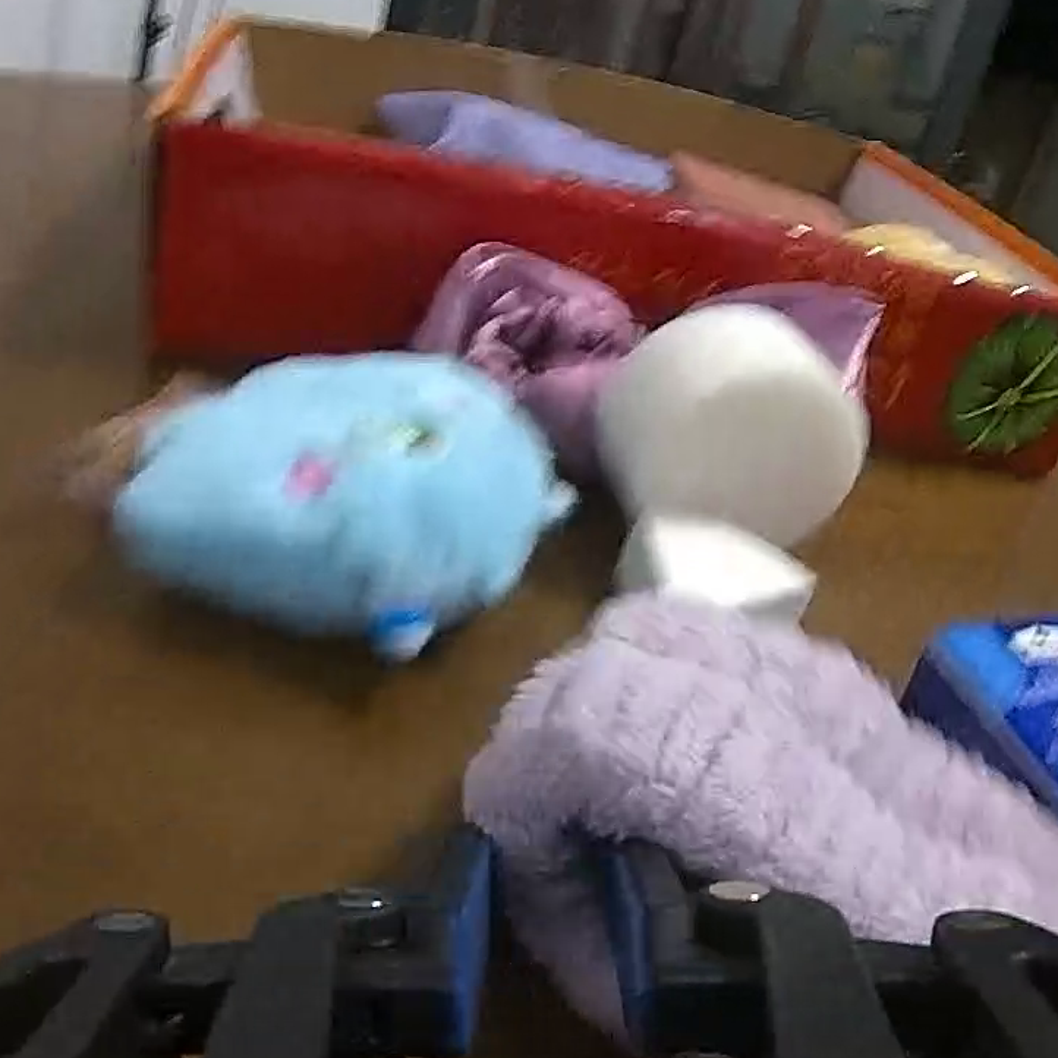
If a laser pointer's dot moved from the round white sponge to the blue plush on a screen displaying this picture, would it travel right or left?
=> left
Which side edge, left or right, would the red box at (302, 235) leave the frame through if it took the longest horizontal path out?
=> right
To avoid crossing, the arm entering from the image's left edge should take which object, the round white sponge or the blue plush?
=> the blue plush
